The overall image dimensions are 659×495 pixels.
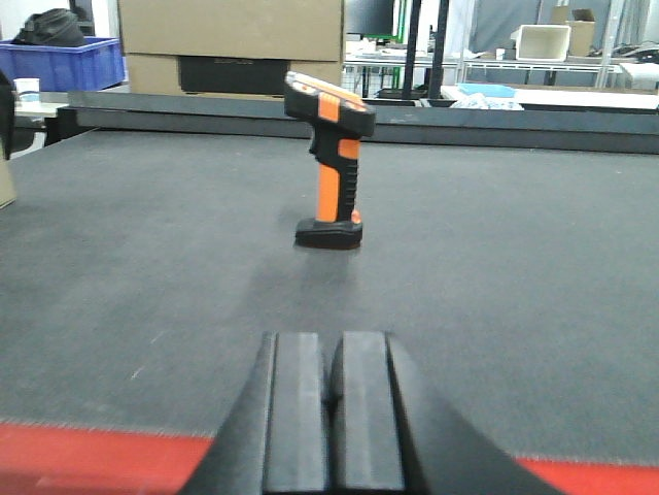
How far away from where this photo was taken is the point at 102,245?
1.817 feet

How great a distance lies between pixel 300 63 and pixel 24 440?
86.6 centimetres

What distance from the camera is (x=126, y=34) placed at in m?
1.027

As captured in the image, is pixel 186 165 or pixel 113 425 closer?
pixel 113 425

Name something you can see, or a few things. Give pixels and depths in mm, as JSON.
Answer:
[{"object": "blue bin", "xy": [61, 61], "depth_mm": 1768}, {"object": "scanner gun", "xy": [330, 161], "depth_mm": 516}]

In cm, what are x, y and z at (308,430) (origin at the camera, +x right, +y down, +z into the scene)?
(-0.4, 3.2, 8.3)

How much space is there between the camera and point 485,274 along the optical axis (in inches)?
20.54

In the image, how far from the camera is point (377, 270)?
0.519 m

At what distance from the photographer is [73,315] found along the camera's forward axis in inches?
16.56

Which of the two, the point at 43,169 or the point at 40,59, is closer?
the point at 43,169

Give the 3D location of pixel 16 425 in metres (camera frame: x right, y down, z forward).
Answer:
(-0.187, 0.115, 0.304)

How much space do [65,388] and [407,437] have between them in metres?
0.326

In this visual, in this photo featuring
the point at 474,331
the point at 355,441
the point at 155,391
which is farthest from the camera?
the point at 474,331

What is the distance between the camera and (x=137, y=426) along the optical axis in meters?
0.310

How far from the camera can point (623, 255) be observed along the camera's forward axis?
0.582 metres

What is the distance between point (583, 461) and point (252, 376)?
0.904 ft

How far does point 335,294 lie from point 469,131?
660 millimetres

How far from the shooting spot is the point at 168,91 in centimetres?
104.8
